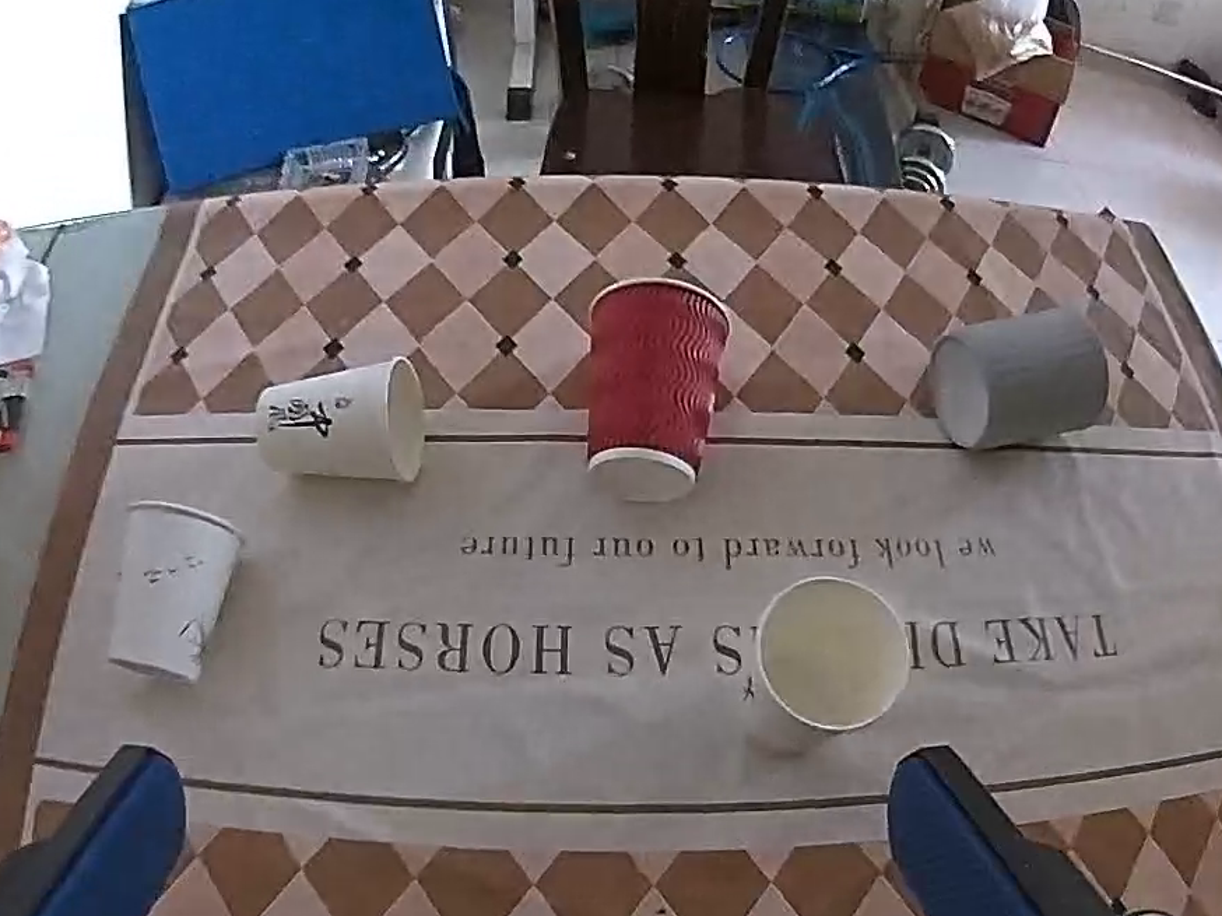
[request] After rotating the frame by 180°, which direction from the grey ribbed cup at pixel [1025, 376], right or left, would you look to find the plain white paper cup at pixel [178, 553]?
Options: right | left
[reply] right
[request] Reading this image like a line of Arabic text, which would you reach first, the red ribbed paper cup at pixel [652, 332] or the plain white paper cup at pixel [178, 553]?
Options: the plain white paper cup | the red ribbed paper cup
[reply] the red ribbed paper cup
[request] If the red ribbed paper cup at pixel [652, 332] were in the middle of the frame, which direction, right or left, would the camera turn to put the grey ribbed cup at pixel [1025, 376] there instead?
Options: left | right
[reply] right
